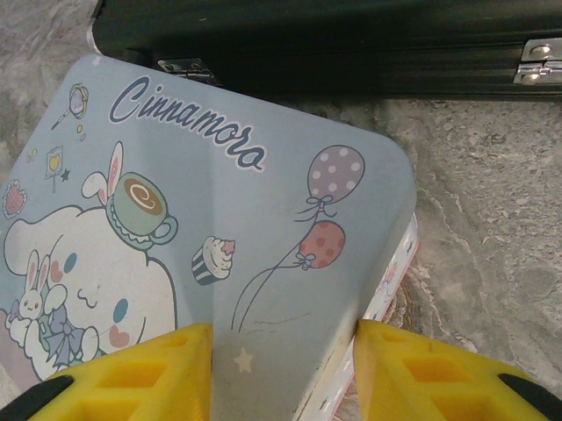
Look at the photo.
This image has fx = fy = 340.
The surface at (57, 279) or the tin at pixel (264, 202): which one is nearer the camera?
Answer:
tin at pixel (264, 202)
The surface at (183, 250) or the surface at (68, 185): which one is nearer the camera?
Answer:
surface at (183, 250)
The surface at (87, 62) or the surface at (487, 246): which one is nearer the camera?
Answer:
surface at (487, 246)
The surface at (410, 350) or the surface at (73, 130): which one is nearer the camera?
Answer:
surface at (410, 350)
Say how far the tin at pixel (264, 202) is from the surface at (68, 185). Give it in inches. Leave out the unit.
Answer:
3.7
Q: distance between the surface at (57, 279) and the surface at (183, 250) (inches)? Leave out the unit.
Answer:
2.3
